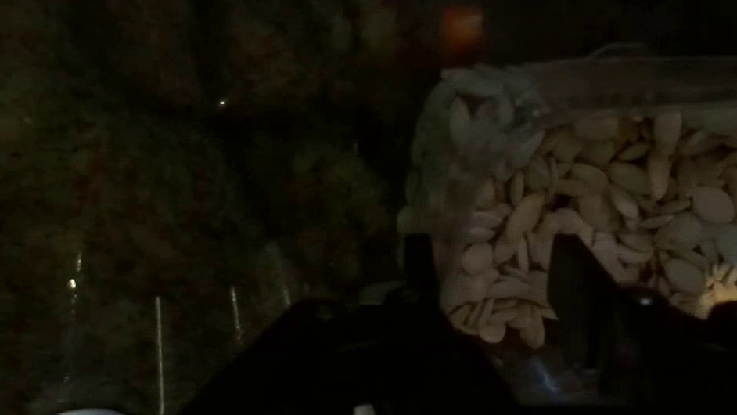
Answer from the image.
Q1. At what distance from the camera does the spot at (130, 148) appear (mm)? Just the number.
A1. 181

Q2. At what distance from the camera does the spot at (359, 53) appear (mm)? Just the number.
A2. 184

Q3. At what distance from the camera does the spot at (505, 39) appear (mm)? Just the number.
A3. 197

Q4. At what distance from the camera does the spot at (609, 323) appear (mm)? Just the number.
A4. 126

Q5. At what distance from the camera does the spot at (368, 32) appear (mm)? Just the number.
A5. 180

